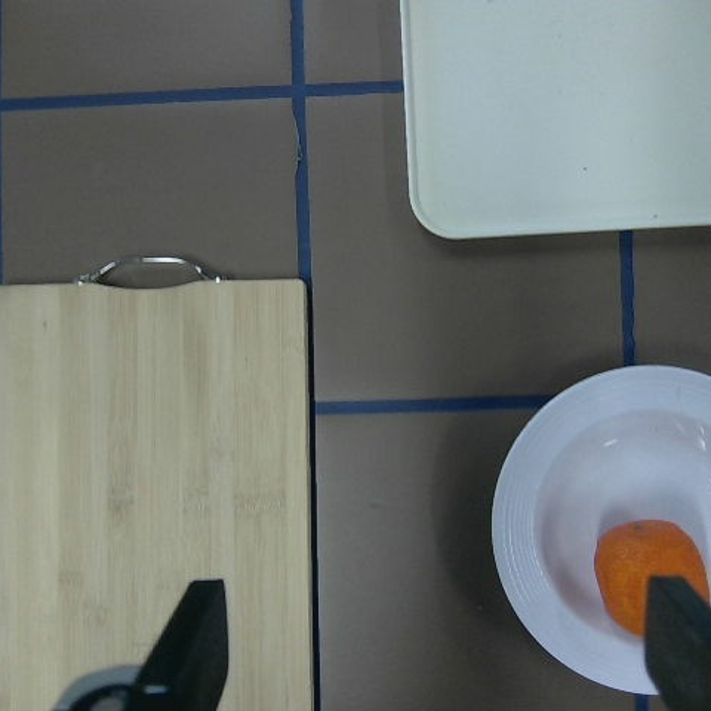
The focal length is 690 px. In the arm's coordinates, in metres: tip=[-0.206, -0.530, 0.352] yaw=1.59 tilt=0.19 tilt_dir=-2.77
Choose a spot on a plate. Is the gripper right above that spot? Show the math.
Plate: pixel (634, 443)
Spot straight below the gripper: (420, 463)
Error right in the picture ≈ 0.155 m
Error up in the picture ≈ 0.014 m
Picture right, in the arm's axes = (cos(yaw), sin(yaw)) = (cos(1.59), sin(1.59)) = (-0.019, 1.000)
Picture up, in the arm's axes = (-sin(yaw), cos(yaw)) = (-1.000, -0.019)
Move = error right × picture right + error up × picture up = 0.155 × (-0.019, 1.000) + 0.014 × (-1.000, -0.019) = (-0.017, 0.155) m
New position = tip + move = (-0.206, -0.530) + (-0.017, 0.155) = (-0.223, -0.375) m
Distance to move = √((-0.017)² + 0.155²) = 0.156 m
Lined up (within 0.02 m)? 0.156 ≥ 0.02, so no
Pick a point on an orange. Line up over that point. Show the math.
Orange: pixel (637, 551)
Spot straight below the gripper: (420, 463)
Error right in the picture ≈ 0.142 m
Error up in the picture ≈ -0.055 m
Picture right, in the arm's axes = (cos(yaw), sin(yaw)) = (cos(1.59), sin(1.59)) = (-0.019, 1.000)
Picture up, in the arm's axes = (-sin(yaw), cos(yaw)) = (-1.000, -0.019)
Move = error right × picture right + error up × picture up = 0.142 × (-0.019, 1.000) + (-0.055) × (-1.000, -0.019) = (0.052, 0.143) m
New position = tip + move = (-0.206, -0.530) + (0.052, 0.143) = (-0.154, -0.387) m
Distance to move = √(0.052² + 0.143²) = 0.152 m
Lined up before the move (within 0.02 m)? 0.152 ≥ 0.02, so no
